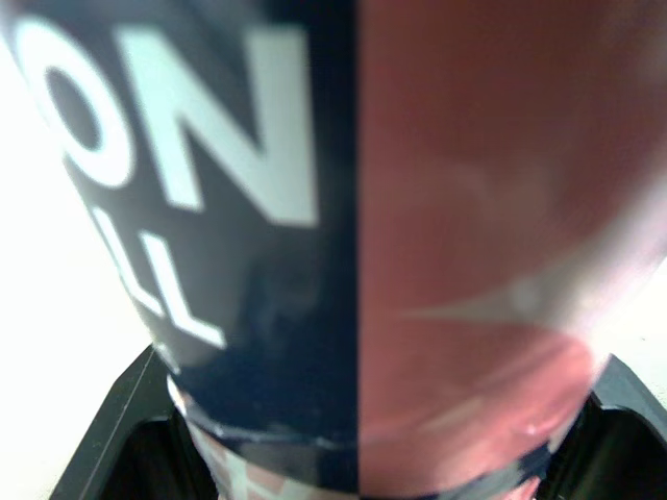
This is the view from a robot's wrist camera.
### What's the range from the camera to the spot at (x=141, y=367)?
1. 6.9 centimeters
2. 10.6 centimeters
1

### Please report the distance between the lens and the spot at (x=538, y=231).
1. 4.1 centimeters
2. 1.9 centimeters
1

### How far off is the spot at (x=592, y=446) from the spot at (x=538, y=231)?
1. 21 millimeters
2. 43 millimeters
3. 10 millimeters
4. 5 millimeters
2

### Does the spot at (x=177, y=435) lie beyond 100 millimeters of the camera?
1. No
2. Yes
1

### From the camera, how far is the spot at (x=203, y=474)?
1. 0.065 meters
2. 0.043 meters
1

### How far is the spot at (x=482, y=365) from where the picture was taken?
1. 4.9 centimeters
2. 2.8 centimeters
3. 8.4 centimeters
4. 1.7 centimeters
1

